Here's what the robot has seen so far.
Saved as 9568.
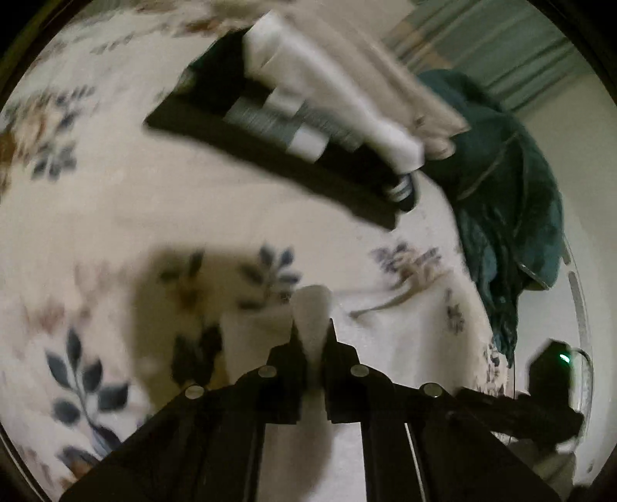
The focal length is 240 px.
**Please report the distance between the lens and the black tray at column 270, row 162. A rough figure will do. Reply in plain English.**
The distance between the camera and the black tray at column 270, row 162 comes out to 22 cm.

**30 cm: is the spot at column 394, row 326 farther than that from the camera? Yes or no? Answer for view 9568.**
No.

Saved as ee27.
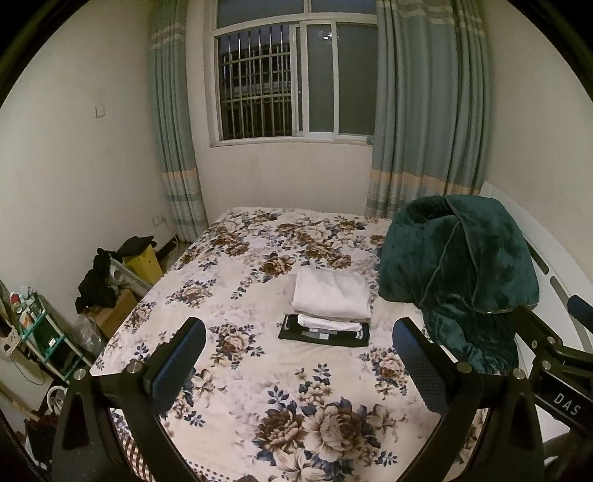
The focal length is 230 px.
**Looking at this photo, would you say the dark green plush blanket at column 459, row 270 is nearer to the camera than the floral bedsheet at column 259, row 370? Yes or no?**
No.

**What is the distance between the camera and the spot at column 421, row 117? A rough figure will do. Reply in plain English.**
The range from the camera to the spot at column 421, row 117 is 110 cm.

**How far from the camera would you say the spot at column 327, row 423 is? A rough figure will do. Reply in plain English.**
From the viewpoint of this photo, the spot at column 327, row 423 is 50 cm away.

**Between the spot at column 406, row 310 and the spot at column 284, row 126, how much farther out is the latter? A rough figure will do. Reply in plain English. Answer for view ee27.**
The spot at column 284, row 126 sits deeper in the scene than the spot at column 406, row 310, by 86 cm.

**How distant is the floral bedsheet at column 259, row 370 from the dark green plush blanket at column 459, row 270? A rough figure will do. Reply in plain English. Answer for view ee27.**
Between the dark green plush blanket at column 459, row 270 and the floral bedsheet at column 259, row 370, the distance is 84 cm.

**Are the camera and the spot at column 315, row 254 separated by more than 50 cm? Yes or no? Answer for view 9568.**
No.

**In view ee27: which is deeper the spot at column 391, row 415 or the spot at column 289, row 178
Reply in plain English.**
Of the two, the spot at column 391, row 415 and the spot at column 289, row 178, the farther is the spot at column 289, row 178.

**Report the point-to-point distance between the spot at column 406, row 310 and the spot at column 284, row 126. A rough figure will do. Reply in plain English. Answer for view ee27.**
The distance of the spot at column 406, row 310 from the spot at column 284, row 126 is about 163 cm.

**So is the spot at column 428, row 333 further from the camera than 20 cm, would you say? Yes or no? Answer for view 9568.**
Yes.

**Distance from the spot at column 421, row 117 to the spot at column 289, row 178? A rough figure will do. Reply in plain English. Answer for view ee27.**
The distance of the spot at column 289, row 178 from the spot at column 421, row 117 is about 106 cm.

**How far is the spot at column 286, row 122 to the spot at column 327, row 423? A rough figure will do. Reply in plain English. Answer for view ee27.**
The estimated distance from the spot at column 327, row 423 to the spot at column 286, row 122 is 194 cm.

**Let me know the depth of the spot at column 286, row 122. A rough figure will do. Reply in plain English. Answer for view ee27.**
The estimated depth of the spot at column 286, row 122 from the camera is 166 cm.

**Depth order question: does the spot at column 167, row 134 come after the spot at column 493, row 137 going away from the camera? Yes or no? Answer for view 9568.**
No.

